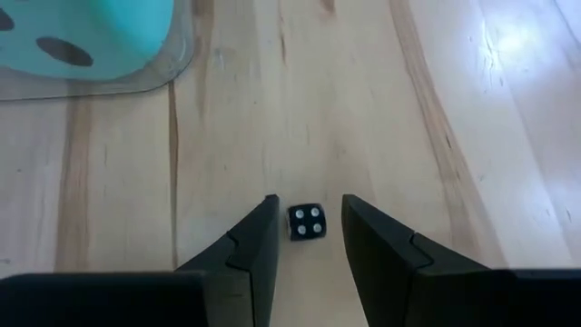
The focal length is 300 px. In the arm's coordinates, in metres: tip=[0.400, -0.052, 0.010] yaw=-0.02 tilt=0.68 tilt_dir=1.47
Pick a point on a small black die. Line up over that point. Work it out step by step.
Small black die: pixel (307, 222)
Where the gripper would land: (314, 216)
Gap right in the image ≈ -0.003 m
Gap up in the image ≈ -0.003 m
Image right, in the arm's axes = (cos(yaw), sin(yaw)) = (cos(-0.02), sin(-0.02)) = (1.000, -0.020)
Image up, in the arm's axes = (-sin(yaw), cos(yaw)) = (0.020, 1.000)
Move = gap right × image right + gap up × image up = -0.003 × (1.000, -0.020) + (-0.003) × (0.020, 1.000) = (-0.003, -0.003) m
Target = tip + move = (0.400, -0.052) + (-0.003, -0.003) = (0.397, -0.055) m
Length of the move = √((-0.003)² + (-0.003)²) = 0.004 m
Lined up already (within 0.02 m)? 0.004 < 0.02, so yes
